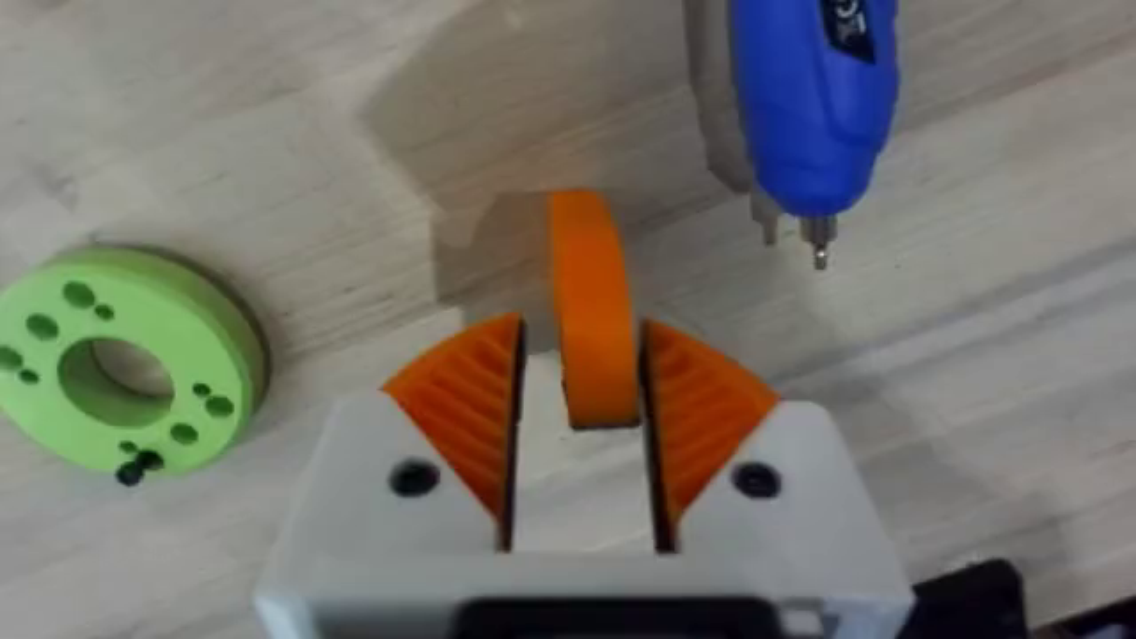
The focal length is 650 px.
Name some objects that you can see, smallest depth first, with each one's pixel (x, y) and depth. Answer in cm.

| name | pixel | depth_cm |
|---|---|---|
| blue electric screwdriver | [817, 80] | 19.2 |
| green plastic ring | [213, 354] | 23.0 |

